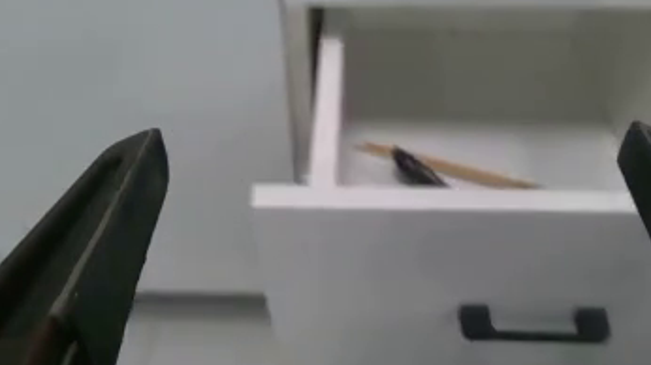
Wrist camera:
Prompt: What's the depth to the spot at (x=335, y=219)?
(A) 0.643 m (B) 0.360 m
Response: (B)

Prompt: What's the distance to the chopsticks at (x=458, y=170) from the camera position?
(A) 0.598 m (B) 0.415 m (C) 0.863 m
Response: (A)

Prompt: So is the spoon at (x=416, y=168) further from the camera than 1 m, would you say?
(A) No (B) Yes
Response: (A)

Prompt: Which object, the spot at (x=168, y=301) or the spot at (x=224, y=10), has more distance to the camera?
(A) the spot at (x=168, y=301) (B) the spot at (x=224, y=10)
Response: (A)

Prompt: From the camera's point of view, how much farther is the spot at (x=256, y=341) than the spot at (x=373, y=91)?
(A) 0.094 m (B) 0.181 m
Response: (B)

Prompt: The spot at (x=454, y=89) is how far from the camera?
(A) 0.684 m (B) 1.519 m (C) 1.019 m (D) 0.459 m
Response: (A)

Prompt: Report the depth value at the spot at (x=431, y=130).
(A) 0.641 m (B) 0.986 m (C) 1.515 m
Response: (A)

